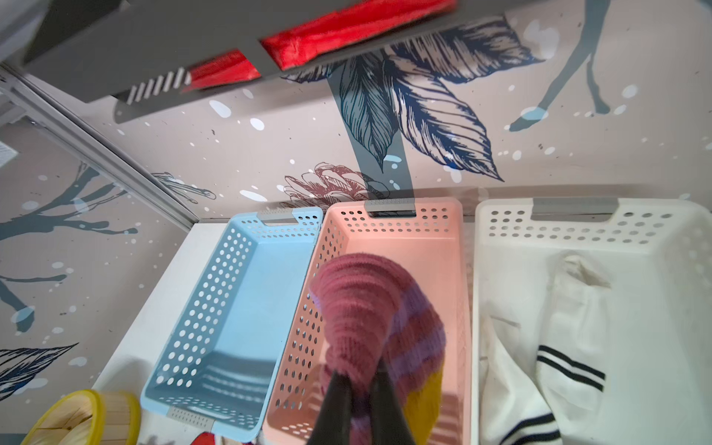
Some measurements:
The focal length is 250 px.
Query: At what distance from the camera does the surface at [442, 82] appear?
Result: roughly 311 mm
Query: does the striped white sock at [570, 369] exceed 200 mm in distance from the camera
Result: yes
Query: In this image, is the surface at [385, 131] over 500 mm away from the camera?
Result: no
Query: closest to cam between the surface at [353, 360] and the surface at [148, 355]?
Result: the surface at [353, 360]
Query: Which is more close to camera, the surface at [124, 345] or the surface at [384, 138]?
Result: the surface at [384, 138]
